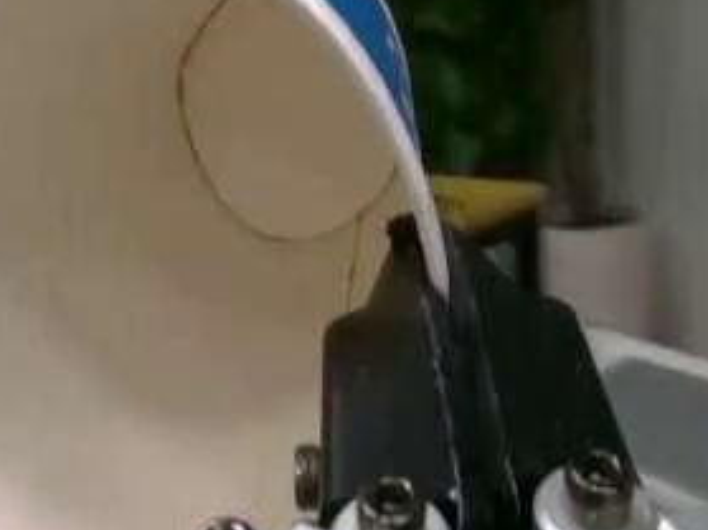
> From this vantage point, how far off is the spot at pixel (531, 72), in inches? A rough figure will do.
111 inches
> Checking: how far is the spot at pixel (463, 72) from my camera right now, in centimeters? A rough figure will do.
273 centimeters
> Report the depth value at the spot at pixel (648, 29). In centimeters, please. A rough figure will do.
287 centimeters
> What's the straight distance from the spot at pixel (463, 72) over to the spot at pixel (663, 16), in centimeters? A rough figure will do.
71 centimeters
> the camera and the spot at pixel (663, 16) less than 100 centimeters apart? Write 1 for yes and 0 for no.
0
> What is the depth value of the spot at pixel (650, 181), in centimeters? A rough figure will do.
298 centimeters
